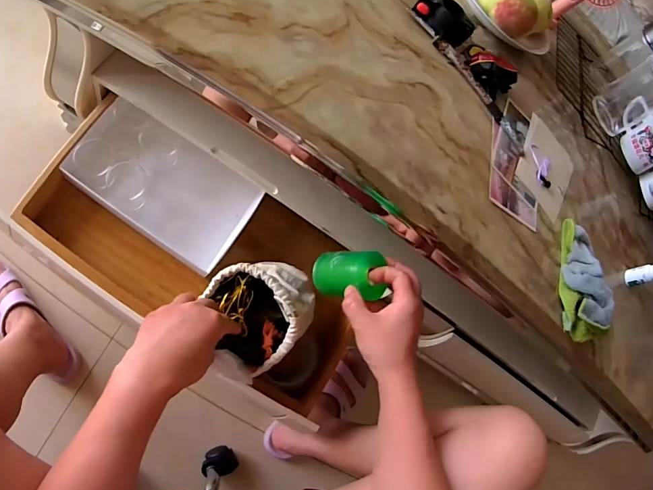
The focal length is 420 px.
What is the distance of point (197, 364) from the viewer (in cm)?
34.7

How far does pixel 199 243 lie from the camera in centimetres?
58.0

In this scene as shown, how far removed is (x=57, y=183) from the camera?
0.487 m

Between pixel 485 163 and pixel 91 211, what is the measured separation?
51.9cm

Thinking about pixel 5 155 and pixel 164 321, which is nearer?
pixel 164 321

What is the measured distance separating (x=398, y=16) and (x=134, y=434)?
1.632 feet

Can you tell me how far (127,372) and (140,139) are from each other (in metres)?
0.358

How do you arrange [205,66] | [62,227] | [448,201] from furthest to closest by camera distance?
[62,227]
[448,201]
[205,66]

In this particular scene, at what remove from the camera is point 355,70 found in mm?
380

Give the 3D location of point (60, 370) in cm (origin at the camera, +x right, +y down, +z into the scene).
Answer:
(-42.0, 21.1, 55.2)

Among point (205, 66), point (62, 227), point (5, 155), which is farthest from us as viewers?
point (5, 155)

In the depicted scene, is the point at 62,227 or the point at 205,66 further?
the point at 62,227

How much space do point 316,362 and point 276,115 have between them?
1.185 ft

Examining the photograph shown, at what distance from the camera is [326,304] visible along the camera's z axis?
0.598 meters

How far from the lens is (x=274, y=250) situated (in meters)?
0.618

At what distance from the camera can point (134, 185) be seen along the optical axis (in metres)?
0.532

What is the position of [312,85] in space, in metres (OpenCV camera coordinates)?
(-0.009, -0.142, 0.354)

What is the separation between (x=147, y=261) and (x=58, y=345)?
0.214 metres

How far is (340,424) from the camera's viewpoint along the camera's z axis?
2.037 ft

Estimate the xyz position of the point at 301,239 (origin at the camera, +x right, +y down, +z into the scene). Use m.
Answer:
(-0.036, -0.008, 0.617)

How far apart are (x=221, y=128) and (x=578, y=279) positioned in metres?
0.483

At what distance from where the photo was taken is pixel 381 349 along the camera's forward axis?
41.7cm

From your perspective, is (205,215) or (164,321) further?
(205,215)
